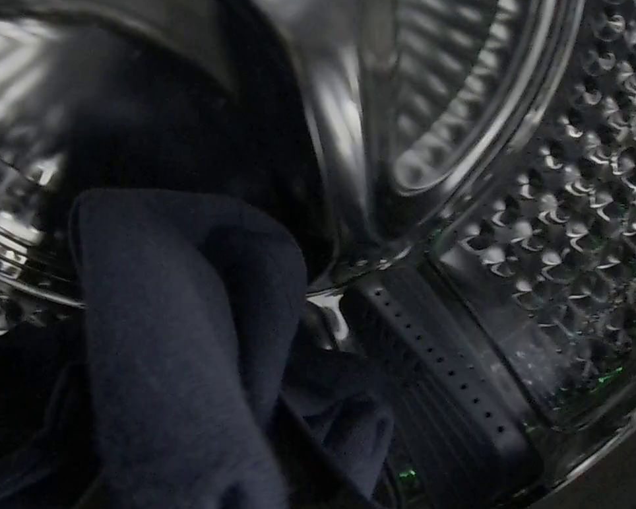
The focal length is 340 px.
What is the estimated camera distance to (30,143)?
137 millimetres

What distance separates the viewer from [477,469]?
0.519ft

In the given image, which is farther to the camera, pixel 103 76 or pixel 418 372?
pixel 418 372

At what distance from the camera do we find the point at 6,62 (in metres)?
0.10

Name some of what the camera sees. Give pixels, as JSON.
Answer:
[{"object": "dark garment", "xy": [175, 376]}]

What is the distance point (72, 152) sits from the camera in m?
0.15

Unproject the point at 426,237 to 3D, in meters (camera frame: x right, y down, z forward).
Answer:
(0.089, -0.012, 0.287)

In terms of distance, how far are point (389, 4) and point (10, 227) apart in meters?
0.26

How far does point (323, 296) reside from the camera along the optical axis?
27.4 cm

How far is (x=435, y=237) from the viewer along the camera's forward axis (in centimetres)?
28.4

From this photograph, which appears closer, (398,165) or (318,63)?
(318,63)

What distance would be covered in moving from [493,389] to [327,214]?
0.461 ft

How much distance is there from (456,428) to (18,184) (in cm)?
28.3

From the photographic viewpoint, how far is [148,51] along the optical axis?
125 mm

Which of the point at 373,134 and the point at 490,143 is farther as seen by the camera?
the point at 490,143

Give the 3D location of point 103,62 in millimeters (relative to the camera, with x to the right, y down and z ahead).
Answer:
(-96, -89, 121)

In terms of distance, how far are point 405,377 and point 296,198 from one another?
0.411 feet

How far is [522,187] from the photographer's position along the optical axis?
24.9 cm
